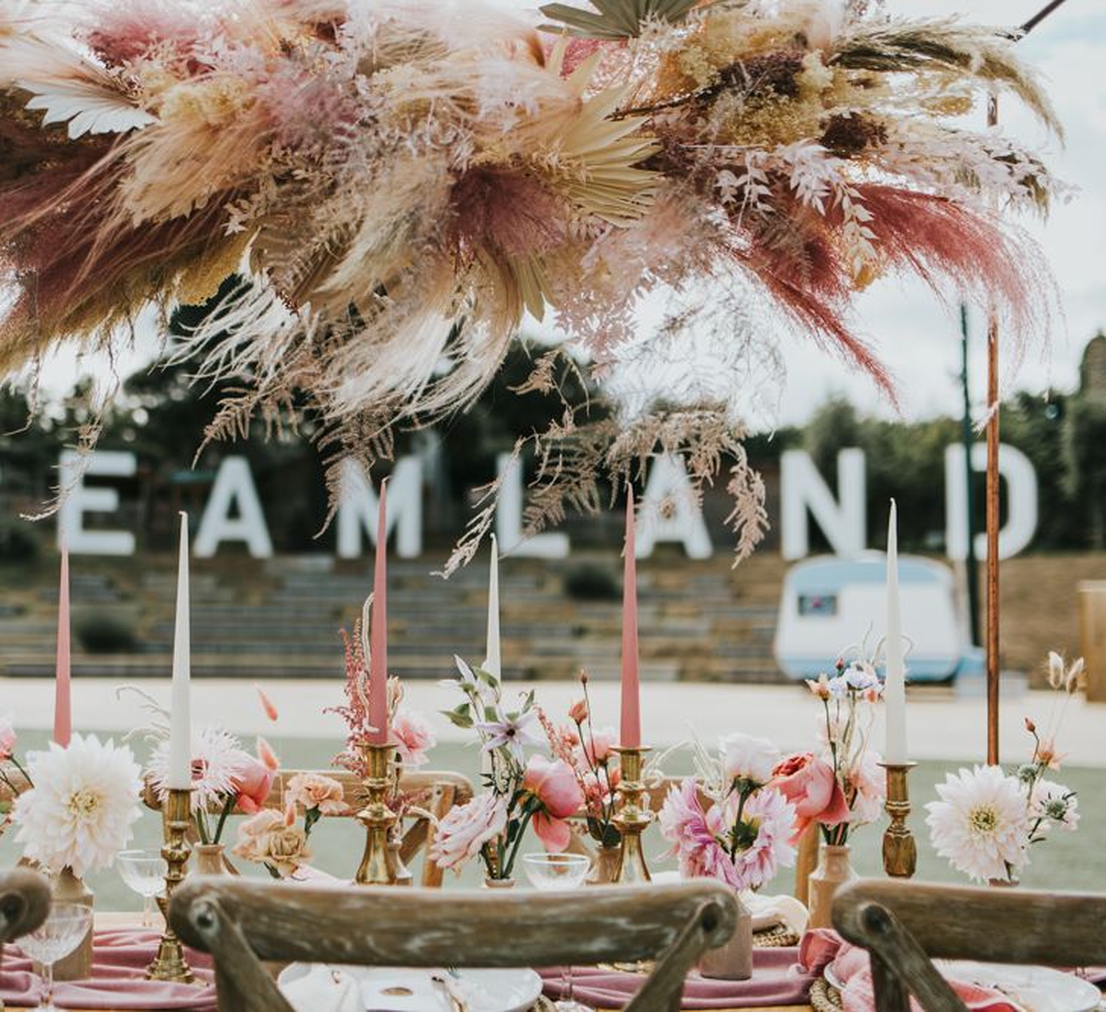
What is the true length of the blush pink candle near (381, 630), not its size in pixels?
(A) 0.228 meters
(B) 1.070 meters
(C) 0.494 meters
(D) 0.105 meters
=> A
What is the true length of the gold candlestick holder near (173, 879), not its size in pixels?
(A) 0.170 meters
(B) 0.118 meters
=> A
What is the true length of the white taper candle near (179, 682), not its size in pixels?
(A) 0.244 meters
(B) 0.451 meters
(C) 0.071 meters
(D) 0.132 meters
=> A
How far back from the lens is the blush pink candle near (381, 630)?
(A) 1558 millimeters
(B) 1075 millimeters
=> A
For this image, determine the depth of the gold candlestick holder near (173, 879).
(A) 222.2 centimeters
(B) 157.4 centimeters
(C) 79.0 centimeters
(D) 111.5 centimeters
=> B
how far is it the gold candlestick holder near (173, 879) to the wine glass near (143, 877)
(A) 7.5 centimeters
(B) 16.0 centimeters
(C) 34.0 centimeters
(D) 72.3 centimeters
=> B
